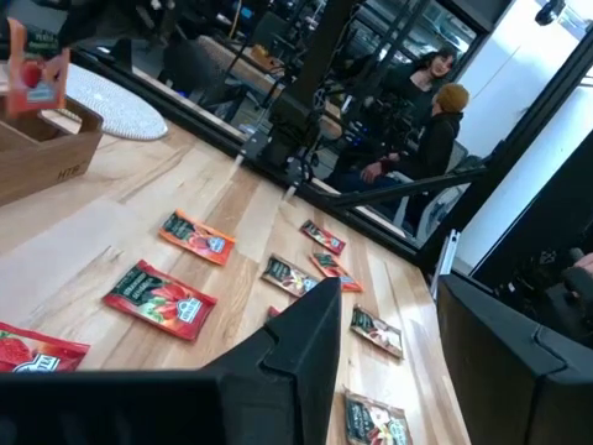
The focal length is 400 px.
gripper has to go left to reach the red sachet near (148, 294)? Yep
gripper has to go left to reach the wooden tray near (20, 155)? Yep
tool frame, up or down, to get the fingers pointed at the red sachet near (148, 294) Down
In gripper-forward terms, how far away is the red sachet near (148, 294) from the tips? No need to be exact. 19 centimeters
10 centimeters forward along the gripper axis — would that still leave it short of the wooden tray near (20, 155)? Yep
